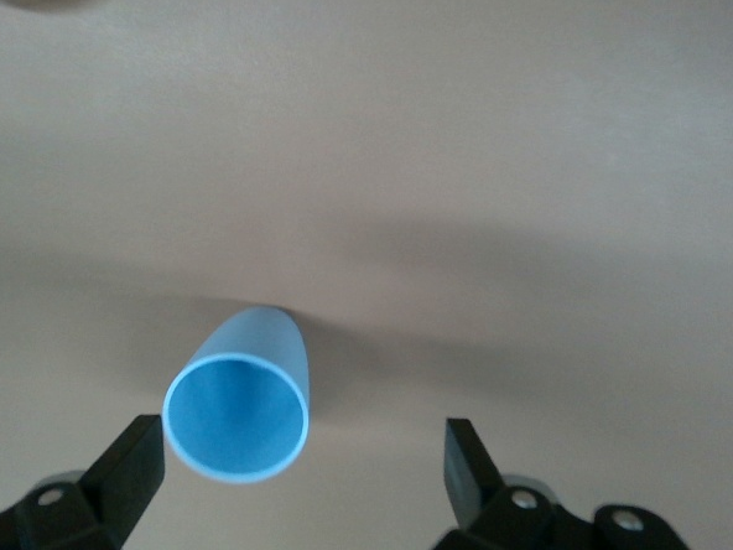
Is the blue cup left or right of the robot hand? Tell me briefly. I'd say left.
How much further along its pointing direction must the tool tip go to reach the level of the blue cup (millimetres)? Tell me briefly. 147 millimeters from the fingertips.
